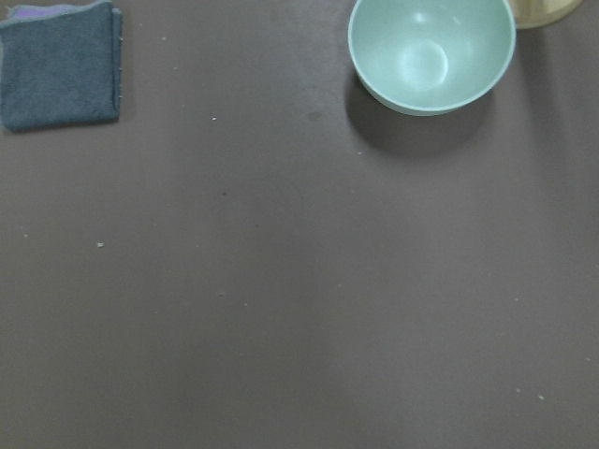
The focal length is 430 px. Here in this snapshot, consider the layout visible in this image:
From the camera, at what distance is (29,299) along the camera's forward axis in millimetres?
413

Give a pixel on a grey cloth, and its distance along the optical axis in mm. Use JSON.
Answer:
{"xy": [57, 66], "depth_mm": 432}

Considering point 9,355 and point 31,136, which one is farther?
point 31,136

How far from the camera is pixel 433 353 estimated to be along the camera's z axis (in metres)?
0.374

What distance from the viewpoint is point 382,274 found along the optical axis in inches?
15.22

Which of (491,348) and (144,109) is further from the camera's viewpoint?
(144,109)

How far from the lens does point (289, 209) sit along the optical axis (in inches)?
15.85

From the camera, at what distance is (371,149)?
40.3 cm

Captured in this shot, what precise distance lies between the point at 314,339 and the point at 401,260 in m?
0.105

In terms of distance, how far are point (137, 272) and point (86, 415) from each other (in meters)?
0.137

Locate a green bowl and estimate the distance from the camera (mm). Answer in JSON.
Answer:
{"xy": [430, 51], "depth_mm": 401}

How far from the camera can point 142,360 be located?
39.6cm

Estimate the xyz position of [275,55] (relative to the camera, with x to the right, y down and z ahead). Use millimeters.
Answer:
(-25, -164, 423)

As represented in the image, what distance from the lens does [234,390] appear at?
0.385m

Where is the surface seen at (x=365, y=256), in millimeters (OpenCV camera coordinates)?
(58, 30, 390)

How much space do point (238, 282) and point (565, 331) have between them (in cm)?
28.7

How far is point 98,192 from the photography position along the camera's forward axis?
1.381 ft

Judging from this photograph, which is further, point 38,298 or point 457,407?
point 38,298

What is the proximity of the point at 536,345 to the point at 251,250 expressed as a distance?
0.858 ft
